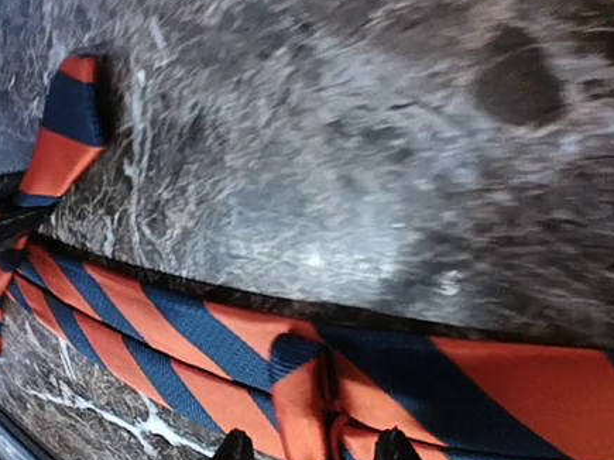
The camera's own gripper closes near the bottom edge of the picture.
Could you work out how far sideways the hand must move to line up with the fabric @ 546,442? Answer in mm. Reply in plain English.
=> Compared with the fingertips, the fabric @ 546,442 sits off to the side by 49 mm to the right.
